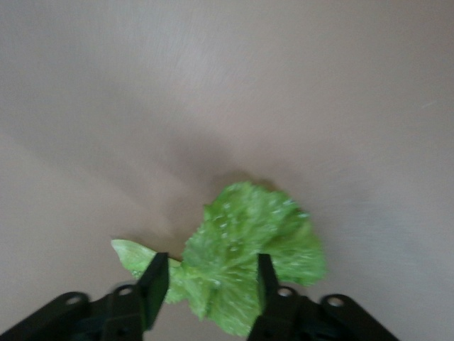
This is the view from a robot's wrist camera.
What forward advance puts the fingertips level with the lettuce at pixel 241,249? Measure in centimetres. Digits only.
5
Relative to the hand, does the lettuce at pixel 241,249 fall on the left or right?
right
